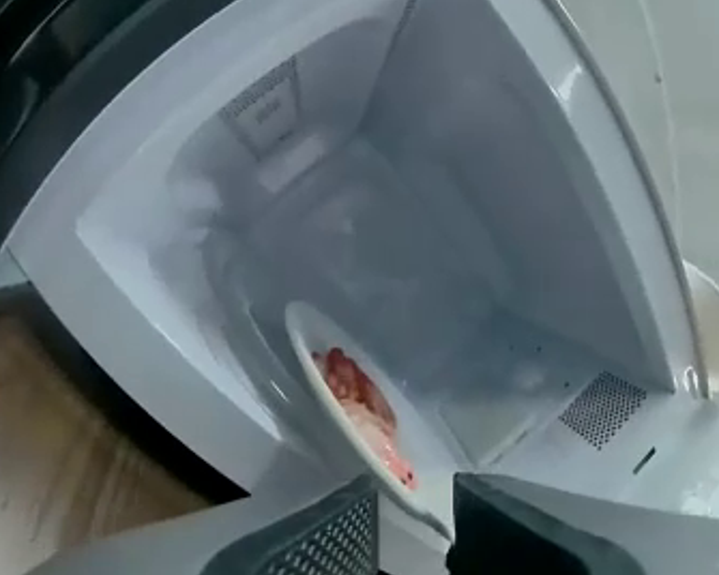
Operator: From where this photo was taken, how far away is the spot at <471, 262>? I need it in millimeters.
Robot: 359
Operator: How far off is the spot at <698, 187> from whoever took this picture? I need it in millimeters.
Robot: 1866
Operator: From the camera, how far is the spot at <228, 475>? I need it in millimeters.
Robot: 119
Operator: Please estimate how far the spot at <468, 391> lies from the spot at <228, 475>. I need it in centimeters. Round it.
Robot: 25
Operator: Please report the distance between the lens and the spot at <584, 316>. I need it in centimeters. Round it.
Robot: 20
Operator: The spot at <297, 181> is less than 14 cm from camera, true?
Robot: no
